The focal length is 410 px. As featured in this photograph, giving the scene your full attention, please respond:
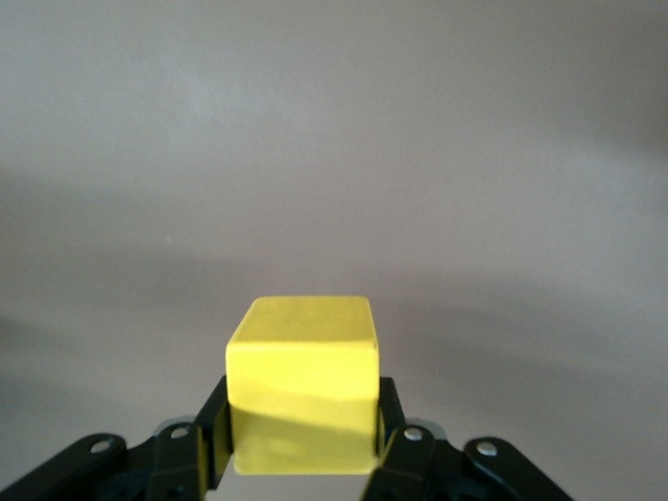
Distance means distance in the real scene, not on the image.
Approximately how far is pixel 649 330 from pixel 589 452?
11.4cm

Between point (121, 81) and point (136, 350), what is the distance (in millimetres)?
226

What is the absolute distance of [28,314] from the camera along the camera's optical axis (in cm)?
36.0

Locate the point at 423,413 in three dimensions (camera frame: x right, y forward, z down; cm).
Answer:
(7.4, 34.3, 13.8)

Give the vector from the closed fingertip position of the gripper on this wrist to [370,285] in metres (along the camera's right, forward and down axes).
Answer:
(0.038, 0.165, -0.033)

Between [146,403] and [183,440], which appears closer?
[183,440]

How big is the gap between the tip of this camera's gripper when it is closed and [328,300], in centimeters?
4.1

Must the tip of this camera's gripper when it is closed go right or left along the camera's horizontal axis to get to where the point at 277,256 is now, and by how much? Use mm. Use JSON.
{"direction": "left", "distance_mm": 38}

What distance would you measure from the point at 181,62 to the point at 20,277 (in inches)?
9.31

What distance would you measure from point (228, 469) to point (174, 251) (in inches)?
8.05

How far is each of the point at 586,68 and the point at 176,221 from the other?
0.33 meters

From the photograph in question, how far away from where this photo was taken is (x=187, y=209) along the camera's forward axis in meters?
0.33

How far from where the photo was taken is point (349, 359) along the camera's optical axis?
128 millimetres

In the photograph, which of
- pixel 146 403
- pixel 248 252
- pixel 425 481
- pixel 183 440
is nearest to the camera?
pixel 425 481

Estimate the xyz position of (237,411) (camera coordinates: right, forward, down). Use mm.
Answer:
(-32, 131, 52)

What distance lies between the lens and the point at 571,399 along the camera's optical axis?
1.083 ft

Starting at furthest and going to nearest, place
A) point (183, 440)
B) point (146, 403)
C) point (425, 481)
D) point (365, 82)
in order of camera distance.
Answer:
point (146, 403)
point (365, 82)
point (183, 440)
point (425, 481)

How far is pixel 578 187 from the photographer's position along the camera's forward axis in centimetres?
30.3

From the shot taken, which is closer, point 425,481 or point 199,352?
point 425,481

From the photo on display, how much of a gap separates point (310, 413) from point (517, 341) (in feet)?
0.82

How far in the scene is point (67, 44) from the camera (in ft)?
1.04

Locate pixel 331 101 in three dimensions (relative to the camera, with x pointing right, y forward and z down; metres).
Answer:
(-0.004, 0.308, -0.115)

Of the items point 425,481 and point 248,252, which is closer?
point 425,481

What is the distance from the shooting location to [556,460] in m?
0.34

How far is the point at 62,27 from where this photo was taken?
31.6cm

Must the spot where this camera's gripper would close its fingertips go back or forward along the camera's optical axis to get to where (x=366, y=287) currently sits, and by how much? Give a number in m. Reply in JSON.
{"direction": "forward", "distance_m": 0.166}

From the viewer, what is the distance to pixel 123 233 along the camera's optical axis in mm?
340
